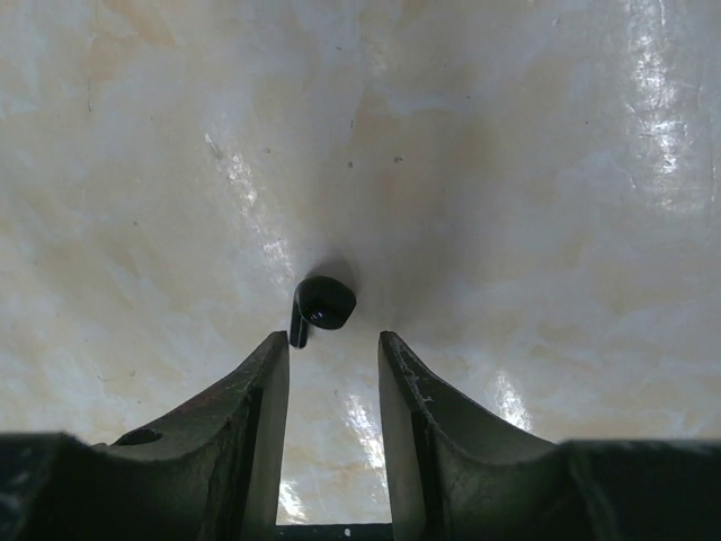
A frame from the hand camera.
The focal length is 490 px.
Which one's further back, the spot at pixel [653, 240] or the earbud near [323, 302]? The earbud near [323, 302].
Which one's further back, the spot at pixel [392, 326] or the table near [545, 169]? The spot at pixel [392, 326].
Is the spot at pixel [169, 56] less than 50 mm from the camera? No.
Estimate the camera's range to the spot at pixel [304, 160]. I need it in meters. 0.13 m.
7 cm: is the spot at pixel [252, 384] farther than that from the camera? Yes.
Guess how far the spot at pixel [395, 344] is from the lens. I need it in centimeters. 13 cm.
